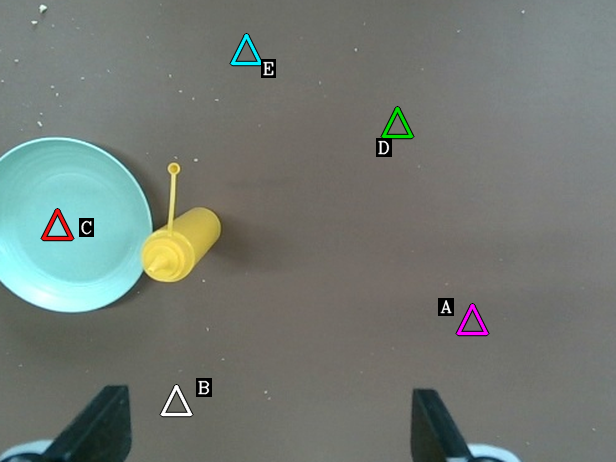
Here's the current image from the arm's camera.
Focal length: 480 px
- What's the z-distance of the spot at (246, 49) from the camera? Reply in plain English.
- 522 mm.
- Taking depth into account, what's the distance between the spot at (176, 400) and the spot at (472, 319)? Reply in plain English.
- Around 378 mm, point to point.
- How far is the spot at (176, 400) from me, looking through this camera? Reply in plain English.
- The depth is 600 mm.
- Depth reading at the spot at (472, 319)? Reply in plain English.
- Its depth is about 582 mm.
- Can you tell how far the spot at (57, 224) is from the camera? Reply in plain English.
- 552 mm or so.
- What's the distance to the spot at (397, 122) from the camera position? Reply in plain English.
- Close to 538 mm.
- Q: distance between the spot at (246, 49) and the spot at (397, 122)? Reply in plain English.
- Somewhere around 184 mm.
